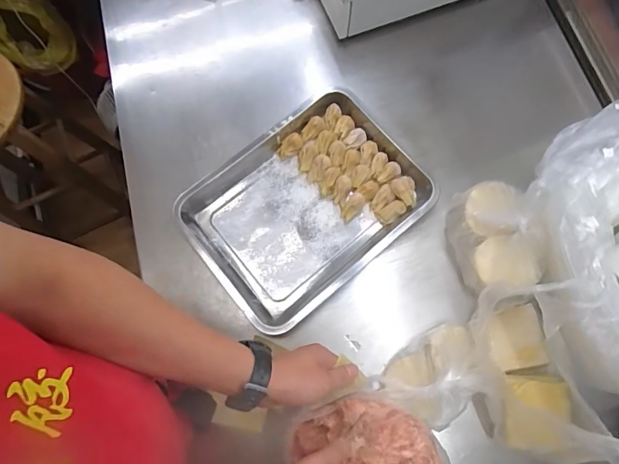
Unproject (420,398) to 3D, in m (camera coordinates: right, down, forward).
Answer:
(0.147, 0.221, 0.589)

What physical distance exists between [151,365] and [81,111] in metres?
1.220

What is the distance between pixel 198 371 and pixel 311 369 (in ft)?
0.397

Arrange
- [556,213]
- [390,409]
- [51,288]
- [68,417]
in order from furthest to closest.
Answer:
[390,409] → [556,213] → [51,288] → [68,417]

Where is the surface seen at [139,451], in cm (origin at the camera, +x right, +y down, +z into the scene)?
(-13.5, 17.4, 35.1)

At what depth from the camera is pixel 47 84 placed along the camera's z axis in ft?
4.504

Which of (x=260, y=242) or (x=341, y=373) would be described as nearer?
(x=341, y=373)

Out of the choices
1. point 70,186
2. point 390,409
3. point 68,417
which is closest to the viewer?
point 68,417

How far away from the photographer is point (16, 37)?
1.211 meters

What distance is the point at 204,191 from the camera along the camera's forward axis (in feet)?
2.191

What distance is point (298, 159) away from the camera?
69.1cm

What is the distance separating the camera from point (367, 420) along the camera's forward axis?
21.31 inches

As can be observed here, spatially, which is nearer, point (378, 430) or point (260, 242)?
point (378, 430)

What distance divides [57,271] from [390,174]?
47.1cm

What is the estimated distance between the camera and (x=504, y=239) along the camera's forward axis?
1.867 feet

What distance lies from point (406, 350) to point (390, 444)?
0.451 feet

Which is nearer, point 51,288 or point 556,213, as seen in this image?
point 51,288

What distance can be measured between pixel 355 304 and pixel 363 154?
9.14 inches

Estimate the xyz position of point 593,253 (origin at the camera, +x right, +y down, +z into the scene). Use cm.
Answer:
(30.4, 2.2, 46.9)

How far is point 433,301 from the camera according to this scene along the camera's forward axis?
652 millimetres

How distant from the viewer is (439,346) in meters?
0.603

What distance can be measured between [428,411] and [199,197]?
443 millimetres

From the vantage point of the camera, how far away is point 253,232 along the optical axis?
2.211ft
